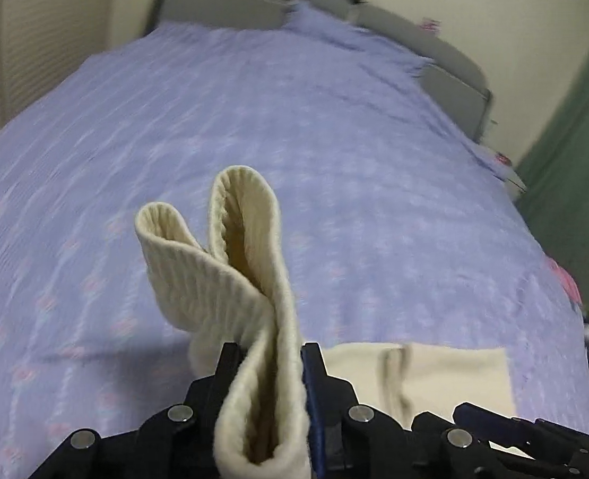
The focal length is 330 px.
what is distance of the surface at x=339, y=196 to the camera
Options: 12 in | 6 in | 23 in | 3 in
23 in
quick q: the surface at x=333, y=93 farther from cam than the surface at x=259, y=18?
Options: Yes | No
No
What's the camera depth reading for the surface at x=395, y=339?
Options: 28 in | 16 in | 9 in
16 in
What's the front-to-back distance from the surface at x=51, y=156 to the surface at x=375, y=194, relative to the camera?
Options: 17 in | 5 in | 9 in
9 in
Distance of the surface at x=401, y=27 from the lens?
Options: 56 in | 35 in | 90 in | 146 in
56 in
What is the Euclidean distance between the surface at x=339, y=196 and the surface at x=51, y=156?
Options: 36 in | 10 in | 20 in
20 in
